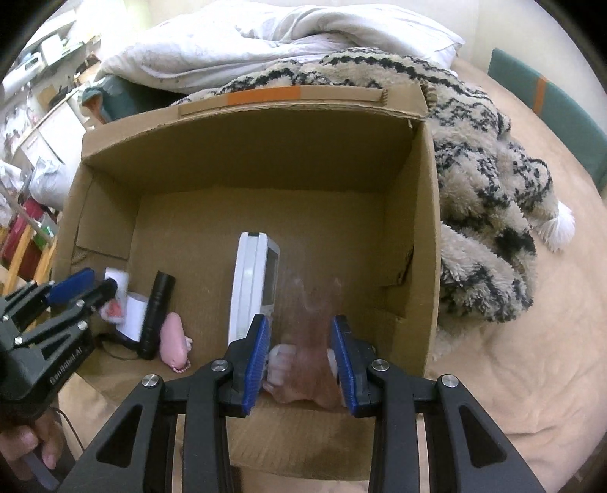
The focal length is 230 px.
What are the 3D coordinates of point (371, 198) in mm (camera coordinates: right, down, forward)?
(60, -56, 189)

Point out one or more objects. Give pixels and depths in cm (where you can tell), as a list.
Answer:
- black cylinder (156, 315): 18.6 cm
- open cardboard box (266, 152): 14.5 cm
- green headboard (562, 114)
- white remote control (252, 288): 15.0 cm
- patterned fluffy blanket (486, 182): 14.6 cm

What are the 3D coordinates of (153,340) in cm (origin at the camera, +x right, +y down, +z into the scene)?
(-14.2, 7.3, 18.2)

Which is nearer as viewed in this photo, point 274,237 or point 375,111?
point 375,111

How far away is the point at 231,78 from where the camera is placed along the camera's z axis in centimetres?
35.0

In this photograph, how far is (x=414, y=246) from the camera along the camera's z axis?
0.107 m

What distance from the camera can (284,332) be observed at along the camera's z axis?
182 mm

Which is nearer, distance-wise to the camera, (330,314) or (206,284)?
(330,314)

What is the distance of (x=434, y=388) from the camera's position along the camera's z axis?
0.216ft

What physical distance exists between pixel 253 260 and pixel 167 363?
0.130 meters

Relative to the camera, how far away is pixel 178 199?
218mm

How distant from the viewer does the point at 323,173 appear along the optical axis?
16.7cm

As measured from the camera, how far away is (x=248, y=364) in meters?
0.079

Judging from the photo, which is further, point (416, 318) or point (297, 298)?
point (297, 298)

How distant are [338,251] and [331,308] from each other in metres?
0.046

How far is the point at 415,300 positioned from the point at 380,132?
0.090 metres

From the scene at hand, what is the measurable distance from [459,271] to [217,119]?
7.20 inches

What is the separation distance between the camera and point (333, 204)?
0.638ft
